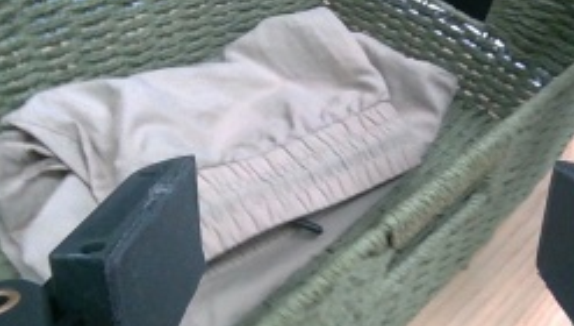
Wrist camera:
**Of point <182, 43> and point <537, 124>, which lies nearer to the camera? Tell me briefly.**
Point <537, 124>, by the look of it.

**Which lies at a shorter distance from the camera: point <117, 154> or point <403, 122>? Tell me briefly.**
Point <117, 154> is closer to the camera.

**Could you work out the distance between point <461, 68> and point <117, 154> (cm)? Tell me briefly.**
About 26.4 centimeters.

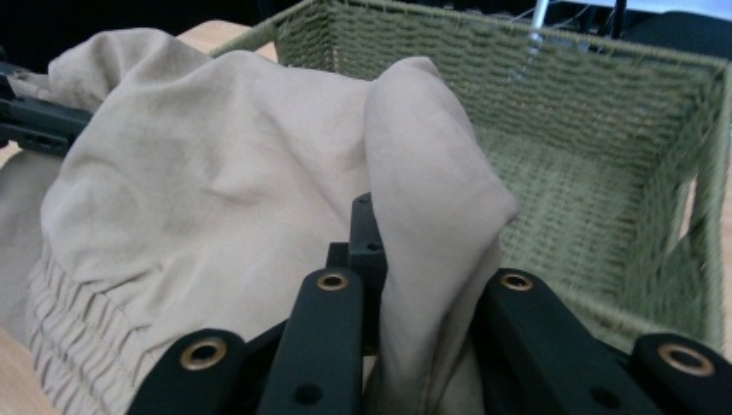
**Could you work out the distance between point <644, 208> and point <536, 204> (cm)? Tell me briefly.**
About 8.4 centimeters.

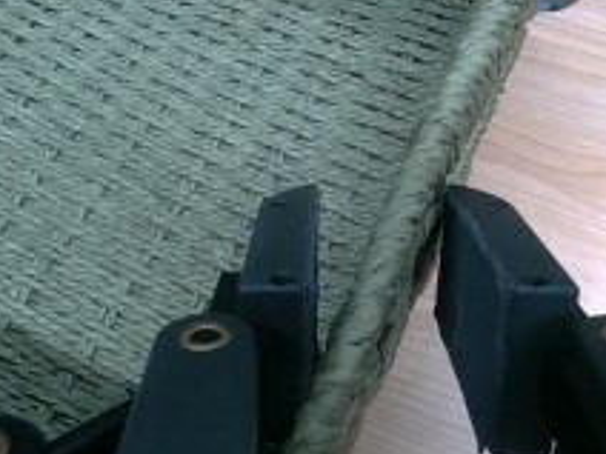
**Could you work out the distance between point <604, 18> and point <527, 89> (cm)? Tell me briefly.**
About 6.1 centimeters.

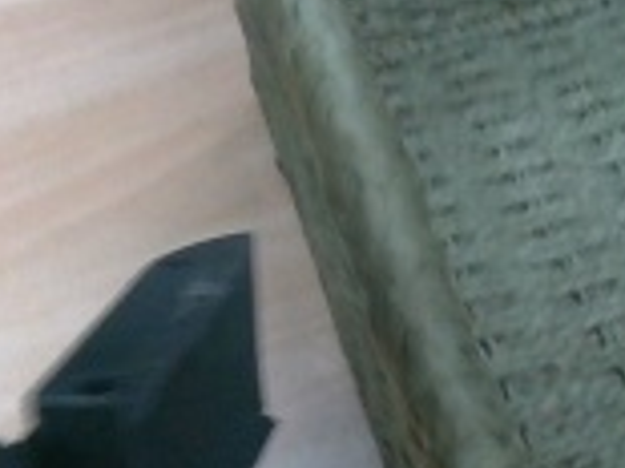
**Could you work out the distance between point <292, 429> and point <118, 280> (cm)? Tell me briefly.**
About 6.1 centimeters.

